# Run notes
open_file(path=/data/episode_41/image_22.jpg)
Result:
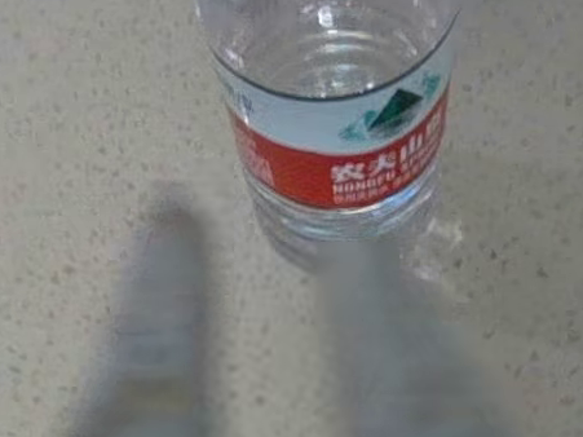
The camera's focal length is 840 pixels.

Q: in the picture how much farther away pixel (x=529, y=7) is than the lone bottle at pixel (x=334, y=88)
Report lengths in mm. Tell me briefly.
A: Pixel (x=529, y=7) is 128 millimeters farther back.
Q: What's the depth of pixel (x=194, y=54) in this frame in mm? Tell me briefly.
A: Maybe 341 millimeters.
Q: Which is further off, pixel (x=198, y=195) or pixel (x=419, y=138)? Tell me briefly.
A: That would be pixel (x=198, y=195).
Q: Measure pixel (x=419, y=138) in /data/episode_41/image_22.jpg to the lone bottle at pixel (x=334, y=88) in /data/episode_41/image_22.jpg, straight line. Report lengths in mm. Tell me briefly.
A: approx 39 millimeters
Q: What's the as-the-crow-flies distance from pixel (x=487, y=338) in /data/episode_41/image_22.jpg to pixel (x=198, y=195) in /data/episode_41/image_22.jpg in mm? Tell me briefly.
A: It comes to 115 millimeters.
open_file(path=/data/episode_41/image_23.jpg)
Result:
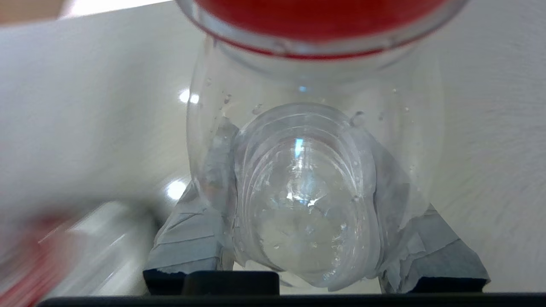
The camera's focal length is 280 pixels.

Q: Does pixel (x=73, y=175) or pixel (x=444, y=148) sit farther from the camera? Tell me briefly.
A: My answer is pixel (x=73, y=175).
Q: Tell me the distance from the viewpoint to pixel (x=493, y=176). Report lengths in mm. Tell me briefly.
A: About 210 millimeters from the camera.
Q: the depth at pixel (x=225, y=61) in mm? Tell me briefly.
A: Estimated at 301 millimeters.
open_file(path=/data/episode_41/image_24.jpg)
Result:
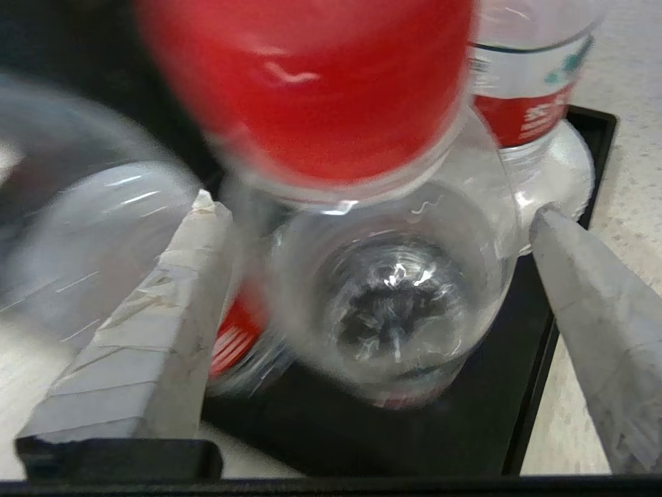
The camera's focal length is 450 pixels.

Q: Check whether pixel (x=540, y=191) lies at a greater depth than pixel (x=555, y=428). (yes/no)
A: Yes
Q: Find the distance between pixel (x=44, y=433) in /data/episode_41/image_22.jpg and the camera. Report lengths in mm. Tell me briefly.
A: I'd estimate 278 millimeters.
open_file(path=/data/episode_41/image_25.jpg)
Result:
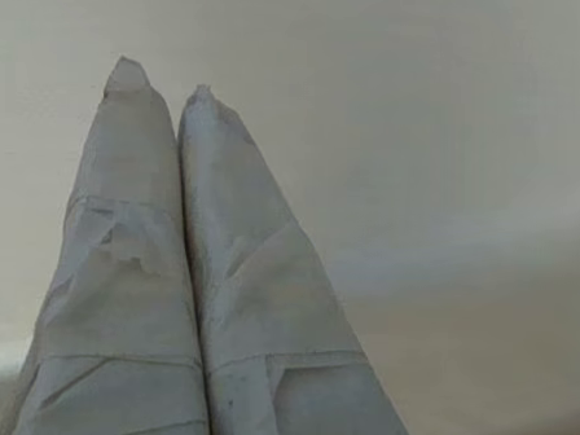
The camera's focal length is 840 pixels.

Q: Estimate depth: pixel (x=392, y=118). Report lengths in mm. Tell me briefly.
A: It's roughly 539 millimeters from the lens.
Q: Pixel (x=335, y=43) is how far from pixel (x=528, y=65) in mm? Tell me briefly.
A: Around 117 millimeters, point to point.
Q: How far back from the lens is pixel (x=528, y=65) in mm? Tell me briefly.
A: Maybe 556 millimeters.
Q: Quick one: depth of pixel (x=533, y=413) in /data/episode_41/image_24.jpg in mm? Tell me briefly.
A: 205 millimeters from the camera.
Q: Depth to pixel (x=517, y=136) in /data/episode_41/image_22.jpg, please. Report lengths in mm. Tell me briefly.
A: Close to 312 millimeters.
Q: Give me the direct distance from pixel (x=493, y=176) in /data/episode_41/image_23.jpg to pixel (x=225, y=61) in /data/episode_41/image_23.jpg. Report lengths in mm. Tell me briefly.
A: I get 269 millimeters.
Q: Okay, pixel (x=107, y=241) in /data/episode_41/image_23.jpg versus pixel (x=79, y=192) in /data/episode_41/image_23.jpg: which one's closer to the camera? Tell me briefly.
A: pixel (x=107, y=241) in /data/episode_41/image_23.jpg
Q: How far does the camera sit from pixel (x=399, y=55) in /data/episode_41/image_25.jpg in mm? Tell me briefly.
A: Maybe 557 millimeters.
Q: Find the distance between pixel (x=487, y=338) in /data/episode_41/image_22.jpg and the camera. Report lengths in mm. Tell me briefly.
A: 280 millimeters, roughly.
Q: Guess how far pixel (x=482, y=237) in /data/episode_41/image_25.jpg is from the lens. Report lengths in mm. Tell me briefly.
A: Somewhere near 512 millimeters.
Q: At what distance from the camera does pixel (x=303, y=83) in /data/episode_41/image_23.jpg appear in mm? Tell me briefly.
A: Close to 278 millimeters.
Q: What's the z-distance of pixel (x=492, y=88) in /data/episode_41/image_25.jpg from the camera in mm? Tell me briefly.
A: About 549 millimeters.
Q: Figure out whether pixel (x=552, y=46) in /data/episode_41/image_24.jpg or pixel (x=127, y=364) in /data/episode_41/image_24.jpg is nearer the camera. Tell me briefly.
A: It looks like pixel (x=127, y=364) in /data/episode_41/image_24.jpg is nearer.
